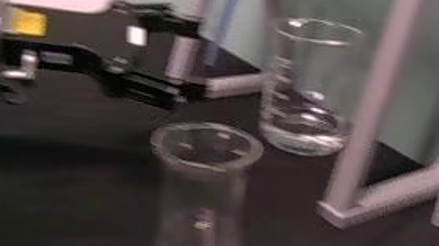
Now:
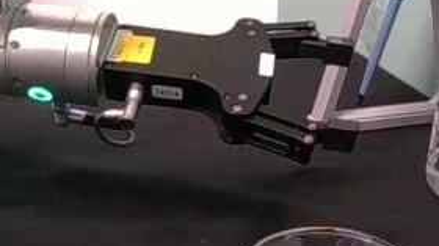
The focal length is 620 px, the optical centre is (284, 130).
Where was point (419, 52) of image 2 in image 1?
[252, 33]
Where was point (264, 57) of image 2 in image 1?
[134, 30]
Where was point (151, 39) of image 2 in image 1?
[42, 16]
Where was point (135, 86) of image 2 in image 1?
[30, 53]
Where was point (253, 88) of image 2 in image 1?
[127, 53]
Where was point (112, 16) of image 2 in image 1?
out of view
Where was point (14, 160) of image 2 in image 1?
out of view
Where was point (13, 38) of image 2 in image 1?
out of view
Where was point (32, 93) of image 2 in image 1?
out of view
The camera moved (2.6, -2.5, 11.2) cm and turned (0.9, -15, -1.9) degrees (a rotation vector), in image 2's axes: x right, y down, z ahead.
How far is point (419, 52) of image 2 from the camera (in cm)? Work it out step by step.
Same point in image 1: (252, 33)
Lens distortion: small
Corrected for the turn = (252, 33) rotated by (-0.9, 15, 1.9) degrees = (419, 43)
Disparity in y = 43 - 52 = -9 px, too small to triangulate
Estimated depth: about 70.8 cm
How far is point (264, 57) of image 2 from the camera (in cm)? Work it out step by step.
Same point in image 1: (134, 30)
Lens distortion: small
Corrected for the turn = (134, 30) rotated by (-0.9, 15, 1.9) degrees = (302, 40)
Disparity in x = 302 - 264 = 38 px
Pixels from centre = 302 - 284 = 18 px
Depth = (focal length * move right - pixels from centre * move ahead) / disparity = (620 * 2.6 - 18 * 11.2) / 38 = (1612 - 201.6) / 38 = 1410.4 / 38 = 37.1 cm
